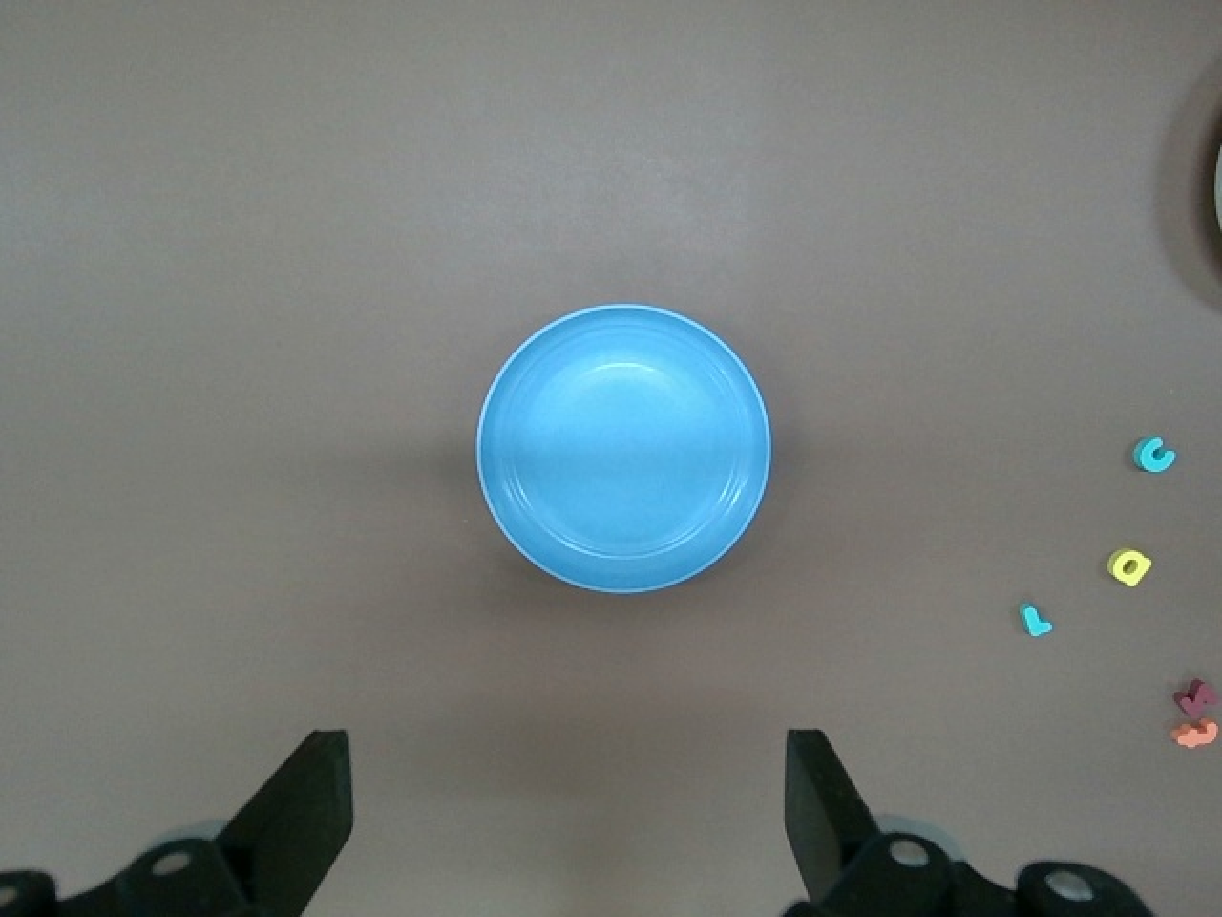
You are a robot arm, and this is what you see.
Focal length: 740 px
Determine whether the blue plate located at (625, 449) is narrower than 500mm. -> yes
Report the depth value at the blue plate located at (625, 449). (in millimeters) Number only. -> 517
